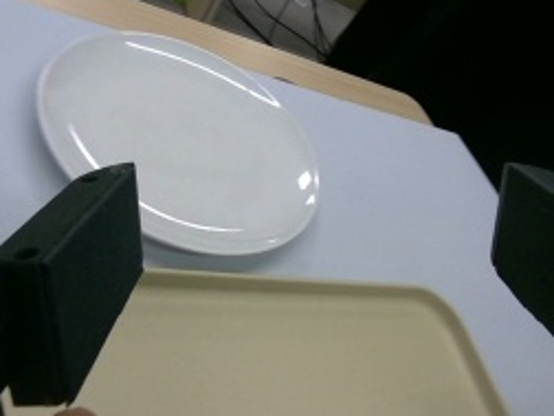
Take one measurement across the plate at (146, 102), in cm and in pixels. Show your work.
Physical size ≈ 19.8 cm
Edges: (62, 52), (298, 232)
Size in the image = √((298 - 62)² + (232 - 52)²) = 297 px
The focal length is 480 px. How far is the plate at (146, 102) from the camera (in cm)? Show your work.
Distance from the camera = focal length × physical size / size in the image = 480 × 19.8 / 297 = 32.0 cm
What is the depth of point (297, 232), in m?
0.318
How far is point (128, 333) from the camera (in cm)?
22.8
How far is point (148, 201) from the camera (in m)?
0.286
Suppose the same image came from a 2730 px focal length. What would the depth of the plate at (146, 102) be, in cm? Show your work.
Distance from the camera = focal length × physical size / size in the image = 2730 × 19.8 / 297 = 182.0 cm
